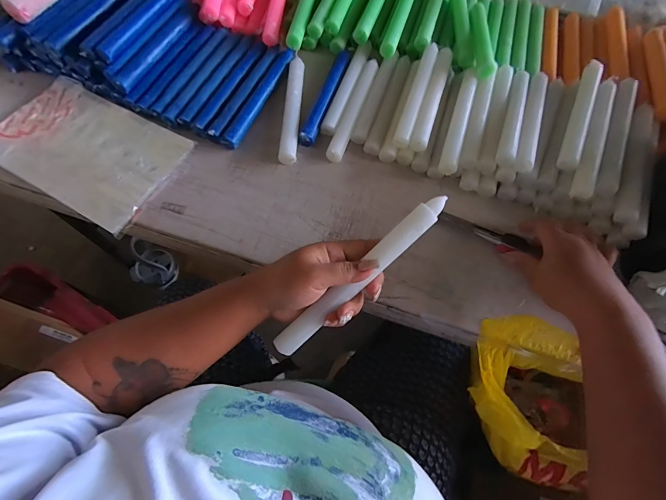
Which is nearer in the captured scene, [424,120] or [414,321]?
[414,321]

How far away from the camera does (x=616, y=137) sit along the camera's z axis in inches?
16.79

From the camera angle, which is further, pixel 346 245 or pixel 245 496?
pixel 346 245

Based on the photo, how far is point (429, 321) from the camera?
15.53 inches

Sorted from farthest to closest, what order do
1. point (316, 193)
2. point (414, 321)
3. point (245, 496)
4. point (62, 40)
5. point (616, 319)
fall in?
point (62, 40) > point (316, 193) > point (414, 321) > point (616, 319) > point (245, 496)

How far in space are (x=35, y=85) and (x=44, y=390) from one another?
513mm

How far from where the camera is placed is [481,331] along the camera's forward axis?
1.245 ft

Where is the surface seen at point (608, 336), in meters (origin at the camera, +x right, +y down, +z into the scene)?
(0.228, 0.072, 0.288)

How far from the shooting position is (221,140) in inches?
18.24

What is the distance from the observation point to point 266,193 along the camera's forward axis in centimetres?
44.4

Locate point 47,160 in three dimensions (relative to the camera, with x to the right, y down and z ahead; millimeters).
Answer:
(-375, -118, 459)

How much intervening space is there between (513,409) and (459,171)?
0.293 meters

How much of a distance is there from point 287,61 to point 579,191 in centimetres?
43.4

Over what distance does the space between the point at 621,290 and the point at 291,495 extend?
0.315 meters

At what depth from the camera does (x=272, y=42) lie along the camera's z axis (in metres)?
0.544

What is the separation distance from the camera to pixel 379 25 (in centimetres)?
57.1

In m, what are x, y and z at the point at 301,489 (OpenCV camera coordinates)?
(-0.020, 0.149, 0.218)

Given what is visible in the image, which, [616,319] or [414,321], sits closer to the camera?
[616,319]

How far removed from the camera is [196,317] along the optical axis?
1.034ft

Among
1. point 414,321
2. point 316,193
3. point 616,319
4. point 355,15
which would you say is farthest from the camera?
point 355,15

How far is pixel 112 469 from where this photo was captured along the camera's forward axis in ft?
0.673

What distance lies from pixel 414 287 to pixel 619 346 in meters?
0.184

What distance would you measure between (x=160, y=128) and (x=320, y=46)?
0.942 ft
